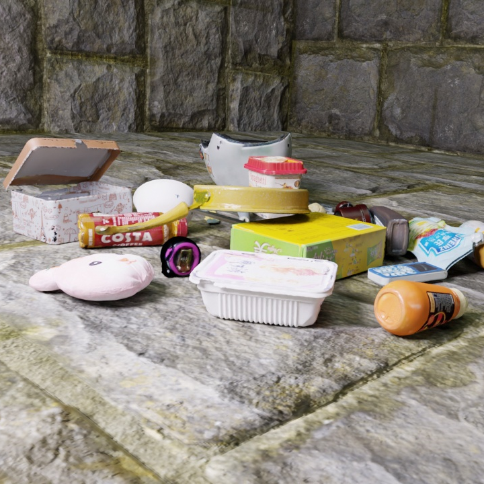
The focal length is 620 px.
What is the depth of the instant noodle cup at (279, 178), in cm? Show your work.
Edge pixels: (274, 156), (274, 218)
Physical size ≈ 13.6 cm
Size in the image = 218 - 156 = 62 px
Distance = focal length · physical size / size in the image = 620 · 13.6 / 62 = 136.0 cm
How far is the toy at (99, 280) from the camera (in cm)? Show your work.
Edge pixels: (30, 278), (153, 278)
Physical size ≈ 16.1 cm
Size in the image = 153 - 30 = 123 px
Distance = focal length · physical size / size in the image = 620 · 16.1 / 123 = 81.2 cm
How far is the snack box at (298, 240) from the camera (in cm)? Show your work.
Edge pixels: (231, 225), (383, 258)
Physical size ≈ 24.9 cm
Size in the image = √((383 - 231)² + (258 - 225)²) = 156 px
Distance = focal length · physical size / size in the image = 620 · 24.9 / 156 = 99.0 cm
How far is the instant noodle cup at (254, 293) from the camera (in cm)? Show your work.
Edge pixels: (188, 277), (330, 294)
Physical size ≈ 18.2 cm
Size in the image = √((330 - 188)² + (294 - 277)²) = 143 px
Distance = focal length · physical size / size in the image = 620 · 18.2 / 143 = 78.9 cm
